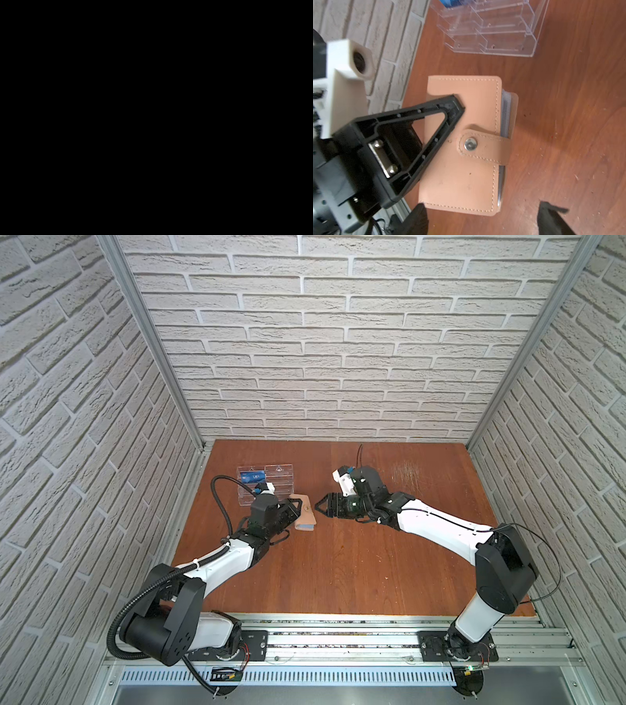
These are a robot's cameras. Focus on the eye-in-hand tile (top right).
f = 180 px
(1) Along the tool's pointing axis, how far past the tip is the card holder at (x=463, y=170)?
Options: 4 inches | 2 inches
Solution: 2 inches
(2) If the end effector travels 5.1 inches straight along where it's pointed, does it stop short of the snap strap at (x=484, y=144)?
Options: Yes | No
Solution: No
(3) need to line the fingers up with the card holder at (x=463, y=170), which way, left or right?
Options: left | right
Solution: left
